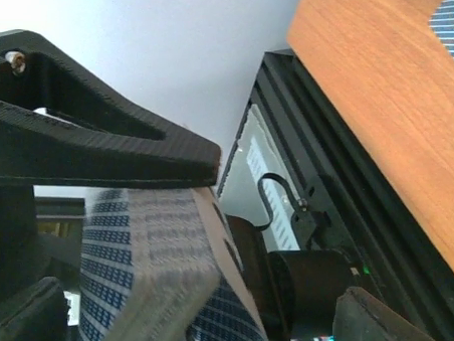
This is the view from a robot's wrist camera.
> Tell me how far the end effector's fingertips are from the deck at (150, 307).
3.0 cm
